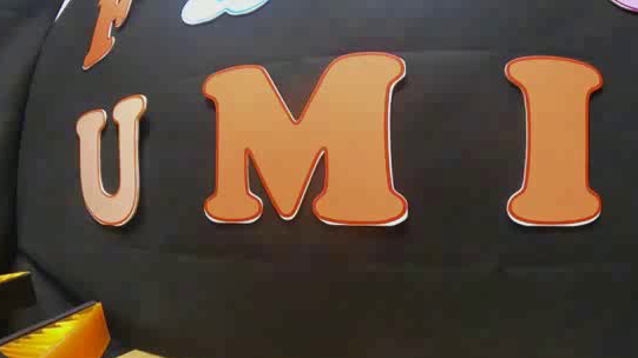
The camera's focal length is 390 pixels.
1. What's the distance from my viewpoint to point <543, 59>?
0.479 m
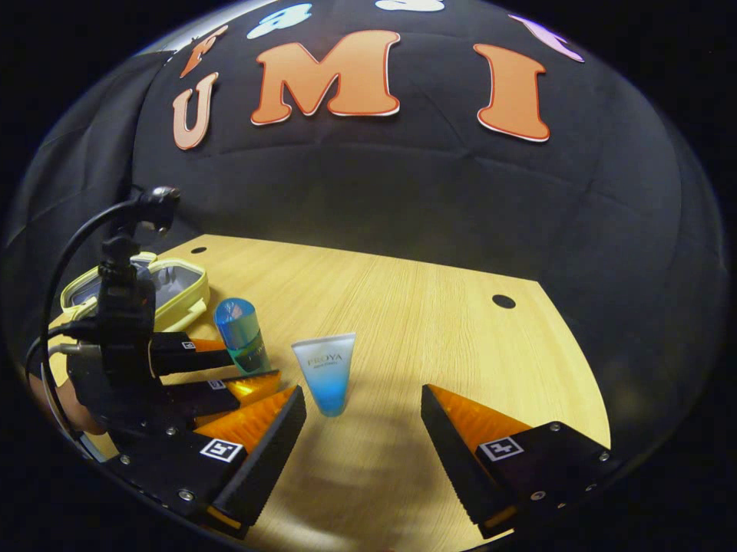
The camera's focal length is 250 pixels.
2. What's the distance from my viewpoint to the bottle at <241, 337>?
0.180 m
